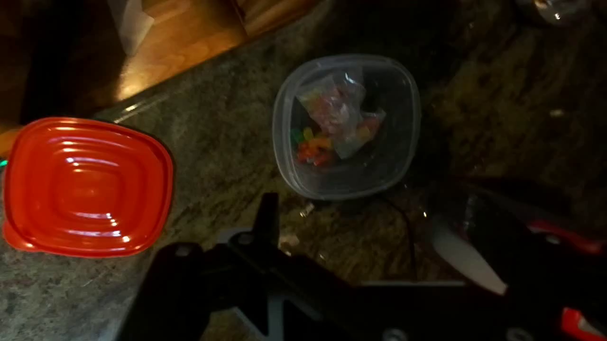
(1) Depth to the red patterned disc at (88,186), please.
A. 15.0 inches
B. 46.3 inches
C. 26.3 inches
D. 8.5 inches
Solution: A.
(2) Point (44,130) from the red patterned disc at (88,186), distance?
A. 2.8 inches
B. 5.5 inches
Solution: A.
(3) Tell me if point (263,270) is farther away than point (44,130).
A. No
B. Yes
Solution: A.
